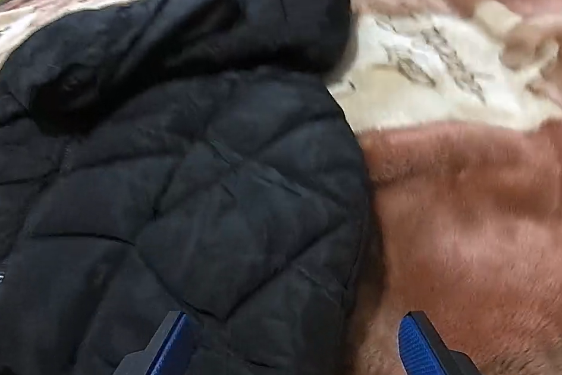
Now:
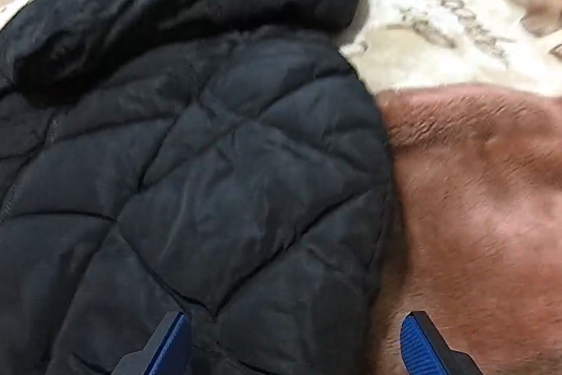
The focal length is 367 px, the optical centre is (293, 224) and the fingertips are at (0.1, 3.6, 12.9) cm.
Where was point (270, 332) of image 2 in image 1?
[270, 335]
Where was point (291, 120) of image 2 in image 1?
[286, 160]
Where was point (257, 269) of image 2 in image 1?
[258, 286]
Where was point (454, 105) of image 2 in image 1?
[430, 143]
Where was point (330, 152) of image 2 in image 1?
[318, 189]
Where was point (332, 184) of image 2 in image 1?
[319, 218]
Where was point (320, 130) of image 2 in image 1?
[310, 169]
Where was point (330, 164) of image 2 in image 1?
[318, 200]
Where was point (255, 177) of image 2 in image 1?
[255, 210]
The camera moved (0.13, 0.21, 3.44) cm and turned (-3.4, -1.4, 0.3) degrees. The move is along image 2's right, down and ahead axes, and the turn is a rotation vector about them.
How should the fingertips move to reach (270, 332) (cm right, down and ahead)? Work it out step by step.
In image 1: (270, 335)
Lens distortion: small
Without the rotation = (270, 335) rotated by (3.4, 1.4, -0.3) degrees = (280, 312)
Disparity in y = 312 − 332 = -20 px
Pixels from centre = 312 − 224 = 88 px
Depth = (focal length × move down − pixels from centre × move ahead) / disparity = (367 × 0.21 − 88 × 3.44) / (-20) = (77.07 − 302.72) / (-20) = -225.65 / (-20) = 11.3 cm
Right of the camera = (x − centre x) × depth / focal length = (270 − 293) × 11.3 / 367 = -0.7 cm
Down from the camera = (y − centre y) × depth / focal length = (332 − 224) × 11.3 / 367 = 3.3 cm
Offset = (right, down, depth) − fingertips = (-0.7, 3.3, 11.3) − (0.1, 3.6, 12.9) = (-0.8, -0.3, -1.6) cm
Between the fingers? yes
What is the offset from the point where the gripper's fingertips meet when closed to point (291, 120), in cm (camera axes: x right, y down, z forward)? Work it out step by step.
In image 1: (286, 160)
Lens distortion: too large to triangulate
Depth ≈ 19.0 cm
Right of the camera = (x − centre x) × depth / focal length = (291 − 293) × 19.0 / 367 = -0.1 cm
Down from the camera = (y − centre y) × depth / focal length = (120 − 224) × 19.0 / 367 = -5.4 cm
Offset = (right, down, depth) − fingertips = (-0.1, -5.4, 19.0) − (0.1, 3.6, 12.9) = (-0.2, -9.0, 6.1) cm
Between the fingers? no
